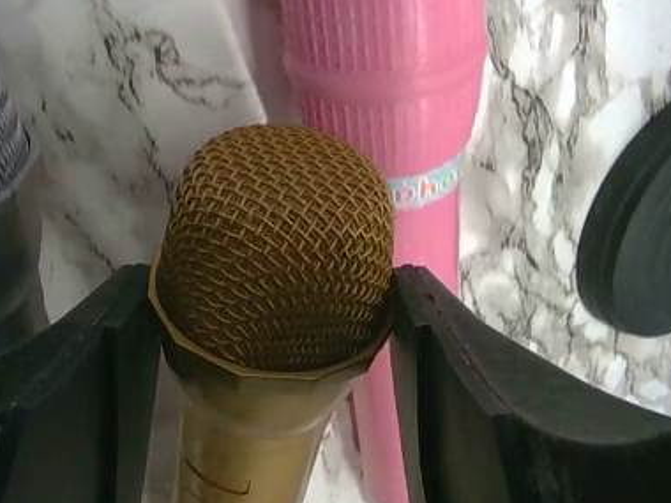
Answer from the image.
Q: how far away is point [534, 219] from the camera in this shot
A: Around 0.25m.
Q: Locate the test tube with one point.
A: I can't answer that: there isn't a test tube in the photo.
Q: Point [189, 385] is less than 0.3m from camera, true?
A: Yes
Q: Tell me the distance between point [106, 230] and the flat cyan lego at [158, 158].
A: I can't answer that: there isn't a flat cyan lego in the photo.
